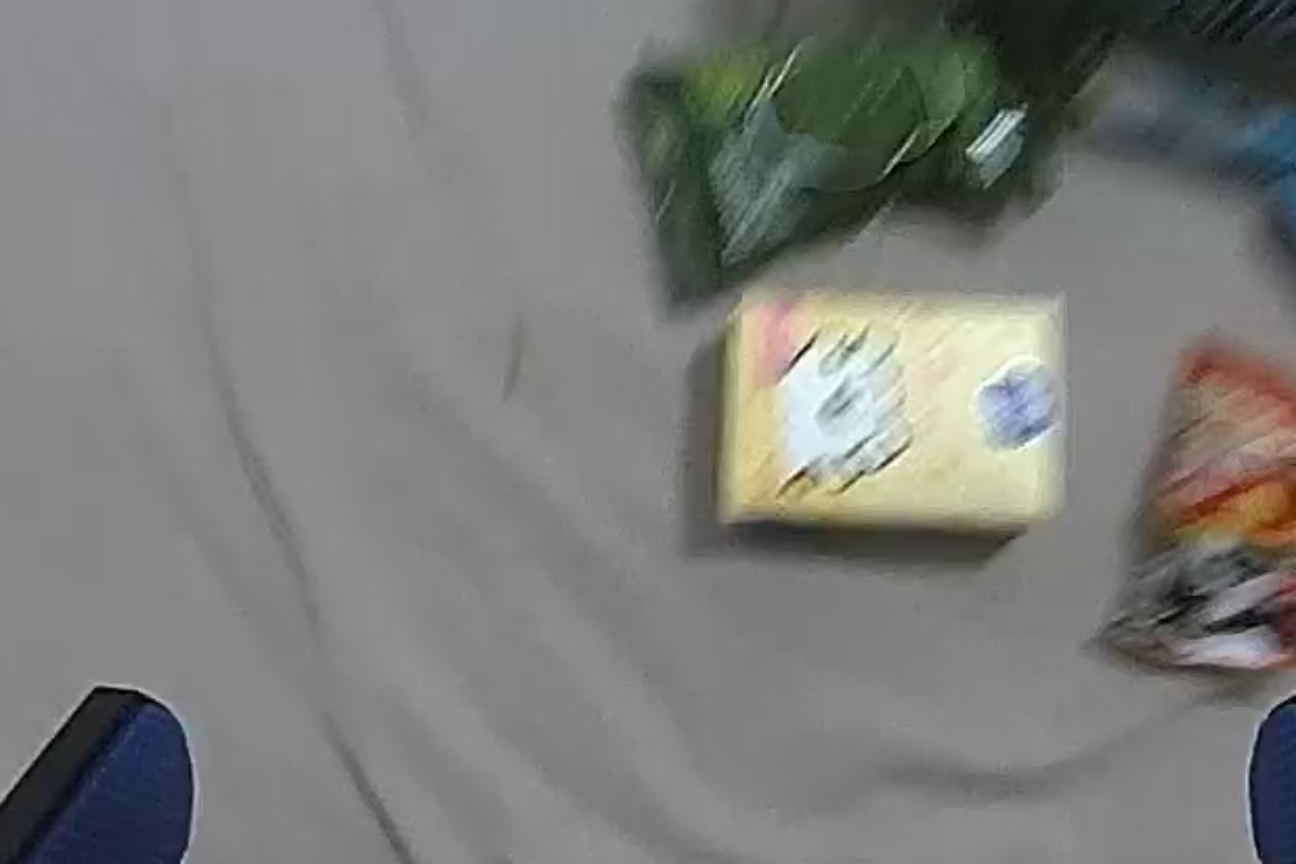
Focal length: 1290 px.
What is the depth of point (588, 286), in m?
0.417
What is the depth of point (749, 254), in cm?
40.0
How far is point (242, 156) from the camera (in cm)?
43.7
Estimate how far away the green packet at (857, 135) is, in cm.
41.1
